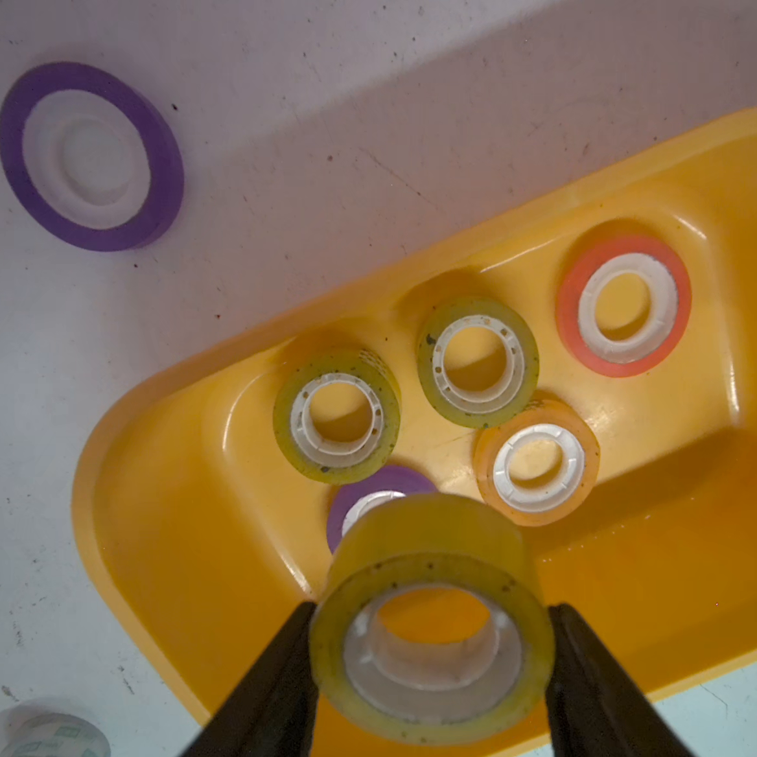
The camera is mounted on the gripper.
Determine if the amber roll at pixel 547,413 sits right or left of the storage box at pixel 682,538 in the picture. left
Looking at the picture, would you say the thin coral roll at pixel 568,310 is left or right of the storage box at pixel 682,538? left
Is the 0.04 meters finger gap wide enough to fit the thin coral roll at pixel 568,310? nope
From what you can see on screen, is the storage box at pixel 682,538 up or down from the thin coral roll at pixel 568,310? down
On the screen, to get to the amber roll at pixel 547,413, which vertical direction does the storage box at pixel 682,538 need to take? up
